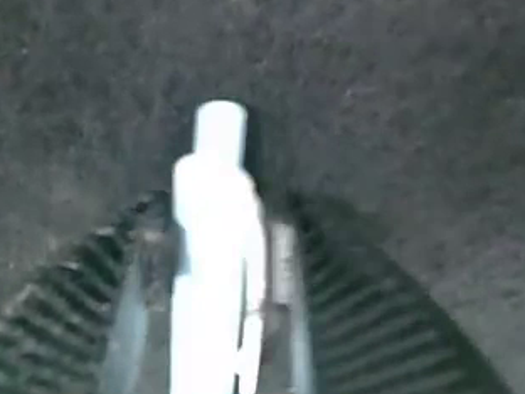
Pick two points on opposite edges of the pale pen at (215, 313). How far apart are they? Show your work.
Actual span ~ 1.5 cm
Opposite edges: (170, 313), (261, 314)
Span in the image = sqrt((261 - 170)**2 + (314 - 313)**2) = 91 px
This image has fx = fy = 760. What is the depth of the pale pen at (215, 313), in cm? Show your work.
Distance = focal length * actual span / span in the image = 760 * 1.5 / 91 = 12.5 cm
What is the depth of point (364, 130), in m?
0.117
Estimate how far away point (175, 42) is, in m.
0.111
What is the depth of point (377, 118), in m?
0.116
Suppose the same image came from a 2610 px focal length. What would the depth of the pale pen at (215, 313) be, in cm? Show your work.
Distance = focal length * actual span / span in the image = 2610 * 1.5 / 91 = 43.0 cm
